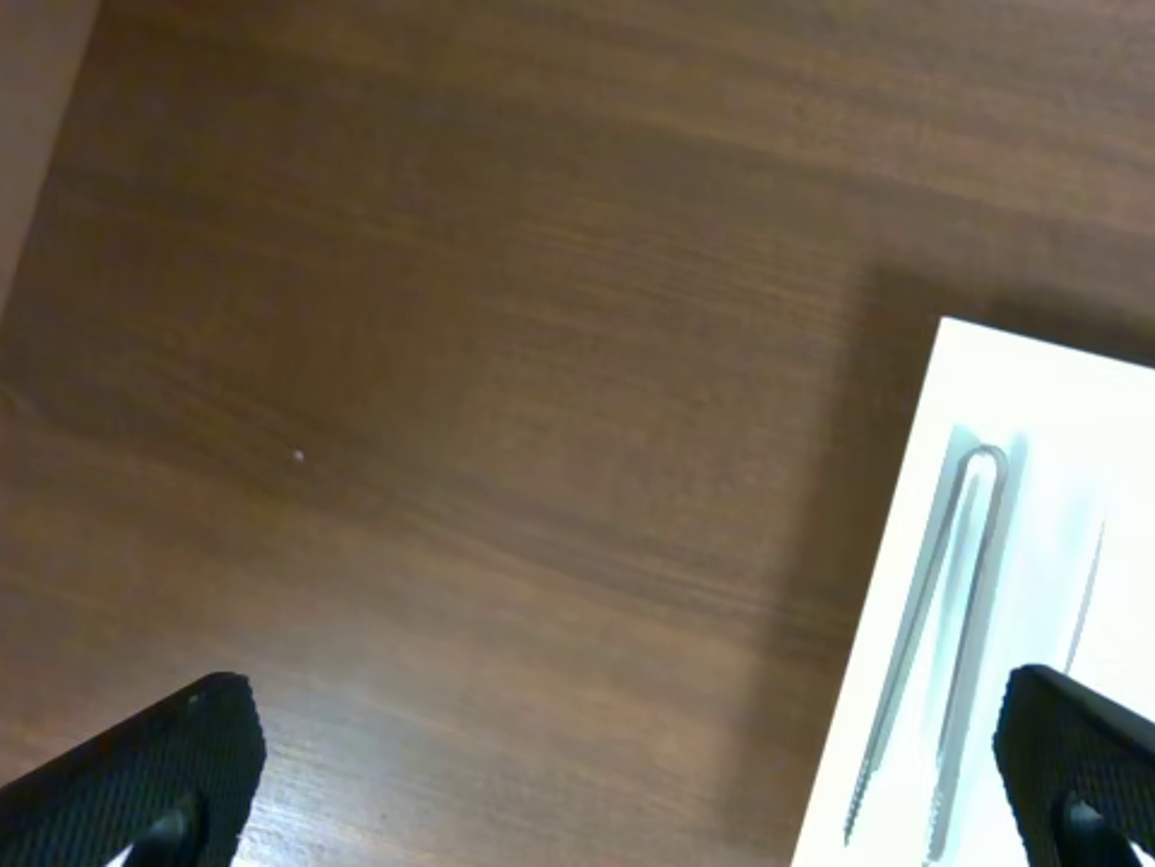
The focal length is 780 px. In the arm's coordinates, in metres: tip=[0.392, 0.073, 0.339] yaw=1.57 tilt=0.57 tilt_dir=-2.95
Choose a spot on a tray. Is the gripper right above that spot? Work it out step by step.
Tray: pixel (1067, 600)
Where the gripper would land: (707, 560)
Gap right in the picture ≈ 0.191 m
Gap up in the picture ≈ -0.018 m
Picture right, in the arm's axes = (cos(yaw), sin(yaw)) = (cos(1.57), sin(1.57)) = (0.001, 1.000)
Picture up, in the arm's axes = (-sin(yaw), cos(yaw)) = (-1.000, 0.001)
Move = gap right × picture right + gap up × picture up = 0.191 × (0.001, 1.000) + (-0.018) × (-1.000, 0.001) = (0.018, 0.191) m
New position = tip + move = (0.392, 0.073) + (0.018, 0.191) = (0.410, 0.264) m
Distance to move = √(0.018² + 0.191²) = 0.192 m
Lined up (within 0.02 m)? 0.192 ≥ 0.02, so no
